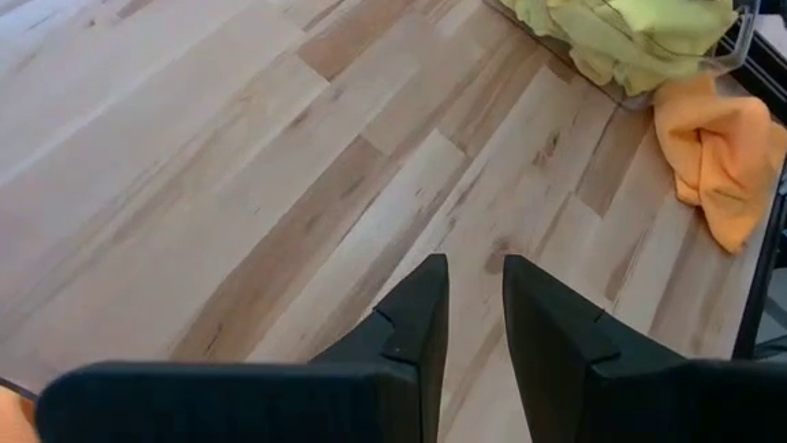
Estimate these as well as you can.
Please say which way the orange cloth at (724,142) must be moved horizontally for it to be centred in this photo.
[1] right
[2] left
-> 2
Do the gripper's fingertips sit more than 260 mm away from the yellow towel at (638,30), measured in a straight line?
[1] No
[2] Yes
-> 2
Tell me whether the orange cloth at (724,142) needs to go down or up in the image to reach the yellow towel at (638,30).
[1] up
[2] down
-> 1
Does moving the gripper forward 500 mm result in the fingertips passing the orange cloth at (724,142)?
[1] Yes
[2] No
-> 1
